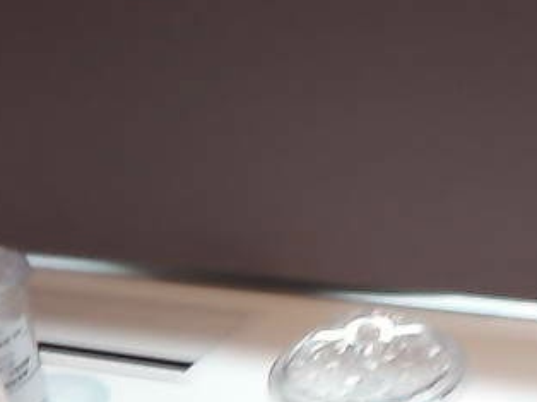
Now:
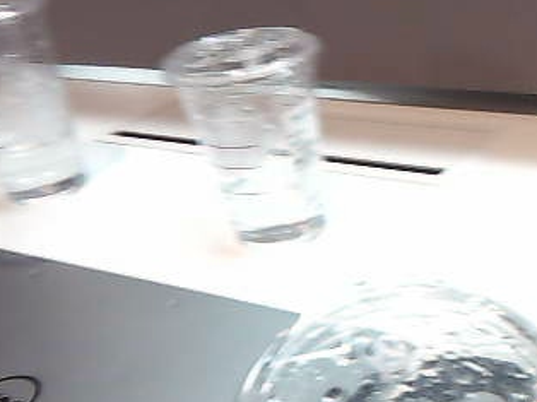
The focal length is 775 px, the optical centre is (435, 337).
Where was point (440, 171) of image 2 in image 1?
[189, 364]
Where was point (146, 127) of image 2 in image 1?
out of view
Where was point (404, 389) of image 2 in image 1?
out of view
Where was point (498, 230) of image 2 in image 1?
out of view
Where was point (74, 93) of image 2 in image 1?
out of view
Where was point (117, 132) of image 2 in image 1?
out of view
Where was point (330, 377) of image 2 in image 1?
out of view
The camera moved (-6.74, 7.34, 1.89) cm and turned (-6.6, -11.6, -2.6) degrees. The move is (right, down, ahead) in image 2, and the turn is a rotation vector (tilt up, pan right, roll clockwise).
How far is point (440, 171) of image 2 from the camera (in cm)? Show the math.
In image 1: (189, 364)
Lens distortion: small
With the camera's turn undone = (189, 364) rotated by (6.6, 11.6, 2.6) degrees = (354, 268)
Disparity in y = 268 − 171 = 97 px
Pixels from centre = 268 − 337 = -69 px
Depth = (focal length × move down − pixels from centre × move ahead) / disparity = (775 × 7.34 − (-69) × 1.89) / 97 = (5688.5 − (-130.41)) / 97 = 5818.91 / 97 = 60.0 cm
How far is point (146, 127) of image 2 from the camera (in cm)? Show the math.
In image 1: out of view, so can't triangulate
Depth ≈ 76.6 cm
